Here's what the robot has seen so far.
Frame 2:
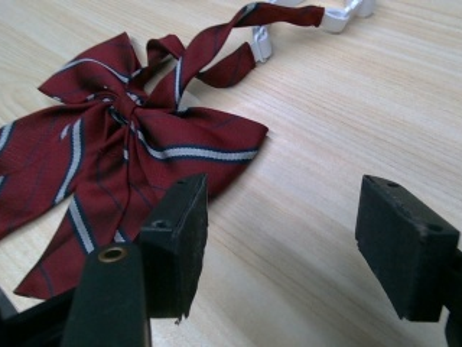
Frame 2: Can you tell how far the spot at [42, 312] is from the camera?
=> 0.06 m.
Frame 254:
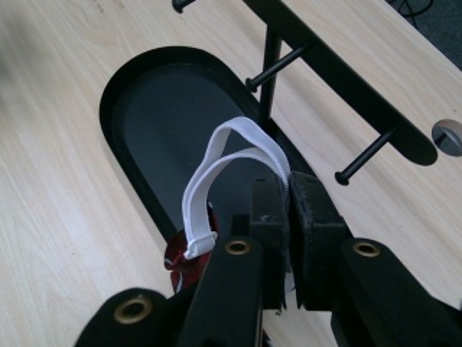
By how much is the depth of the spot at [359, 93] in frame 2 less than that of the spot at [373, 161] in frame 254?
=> 0.20 m.
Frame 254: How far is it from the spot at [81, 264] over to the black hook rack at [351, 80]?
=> 0.29 m.
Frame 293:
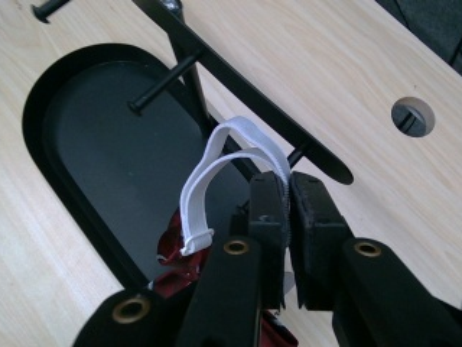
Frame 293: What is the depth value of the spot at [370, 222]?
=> 0.30 m.
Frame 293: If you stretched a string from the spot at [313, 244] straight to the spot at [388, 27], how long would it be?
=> 0.38 m.
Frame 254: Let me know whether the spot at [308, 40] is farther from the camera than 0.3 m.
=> No.
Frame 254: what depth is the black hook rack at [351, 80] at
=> 0.16 m.
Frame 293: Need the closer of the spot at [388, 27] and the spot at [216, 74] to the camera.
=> The spot at [216, 74].
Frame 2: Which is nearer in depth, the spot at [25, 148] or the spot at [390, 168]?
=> The spot at [390, 168].
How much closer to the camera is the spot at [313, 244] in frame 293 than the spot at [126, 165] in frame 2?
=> 0.08 m.
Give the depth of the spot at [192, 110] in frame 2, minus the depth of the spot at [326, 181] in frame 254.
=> -0.18 m.
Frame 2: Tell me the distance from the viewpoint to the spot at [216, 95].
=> 0.16 m.
